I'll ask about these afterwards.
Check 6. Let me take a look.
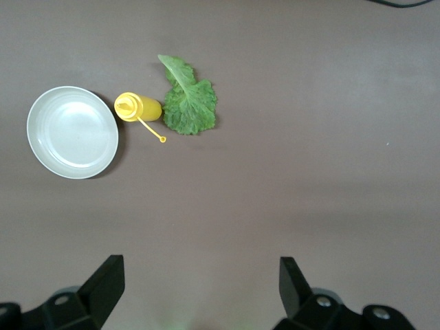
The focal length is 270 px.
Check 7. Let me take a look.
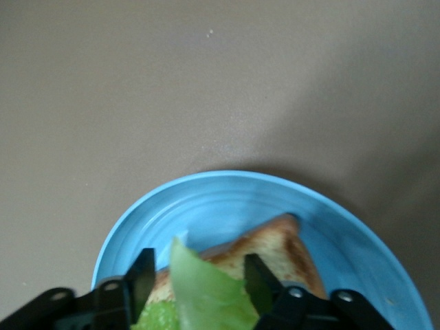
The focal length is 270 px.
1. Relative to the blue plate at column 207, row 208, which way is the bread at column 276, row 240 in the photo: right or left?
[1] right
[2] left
1
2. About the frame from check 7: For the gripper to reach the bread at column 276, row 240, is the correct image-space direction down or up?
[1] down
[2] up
2
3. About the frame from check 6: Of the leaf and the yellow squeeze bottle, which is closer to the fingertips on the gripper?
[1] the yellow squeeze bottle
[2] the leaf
1
